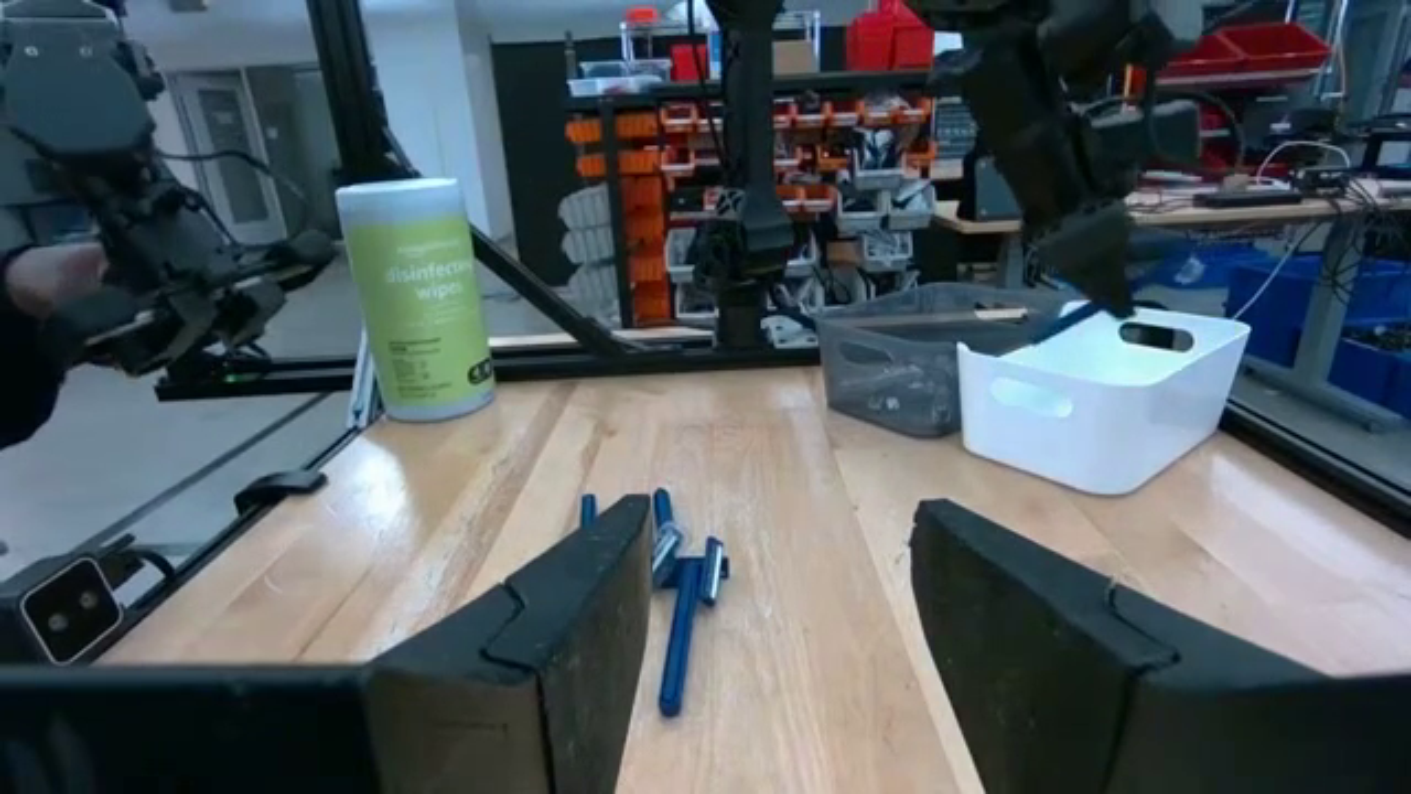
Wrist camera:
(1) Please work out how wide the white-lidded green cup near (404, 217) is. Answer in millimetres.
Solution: Something like 99 millimetres.
